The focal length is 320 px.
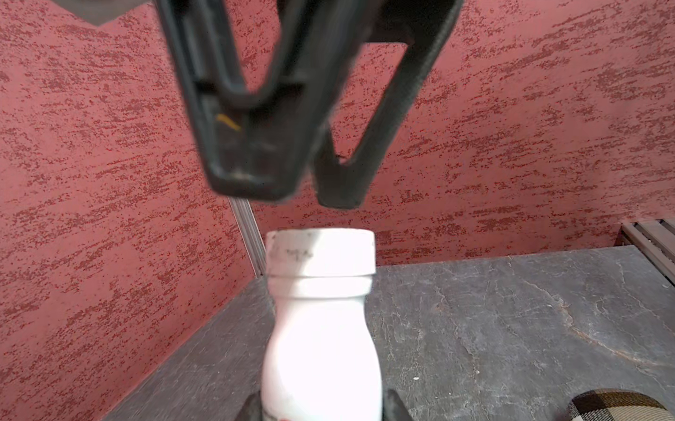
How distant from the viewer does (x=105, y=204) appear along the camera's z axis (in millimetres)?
511

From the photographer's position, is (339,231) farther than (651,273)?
No

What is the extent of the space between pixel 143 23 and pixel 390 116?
73.6 cm

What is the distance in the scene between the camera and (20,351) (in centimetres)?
38.5

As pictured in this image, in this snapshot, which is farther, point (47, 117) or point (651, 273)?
point (47, 117)

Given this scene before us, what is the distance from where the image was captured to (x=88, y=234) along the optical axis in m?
0.48

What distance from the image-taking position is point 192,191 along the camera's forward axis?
0.68 metres

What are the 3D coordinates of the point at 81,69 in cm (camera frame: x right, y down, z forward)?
(-41.9, -21.5, 51.1)

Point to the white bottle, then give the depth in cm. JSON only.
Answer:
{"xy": [320, 378], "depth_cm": 7.4}

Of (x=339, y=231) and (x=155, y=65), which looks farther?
(x=155, y=65)

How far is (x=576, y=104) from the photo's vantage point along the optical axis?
51.2 cm

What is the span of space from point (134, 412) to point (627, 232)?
30.76 inches

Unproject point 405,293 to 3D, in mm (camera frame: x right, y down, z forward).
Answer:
(109, 128, 521)

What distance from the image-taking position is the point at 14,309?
38.7 centimetres

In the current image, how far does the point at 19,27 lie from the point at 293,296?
62.9cm

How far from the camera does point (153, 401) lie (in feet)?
1.43

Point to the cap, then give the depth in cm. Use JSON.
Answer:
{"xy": [320, 261], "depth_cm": 7.8}

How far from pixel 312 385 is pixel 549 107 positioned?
592 millimetres

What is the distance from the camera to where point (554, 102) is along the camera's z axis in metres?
0.52
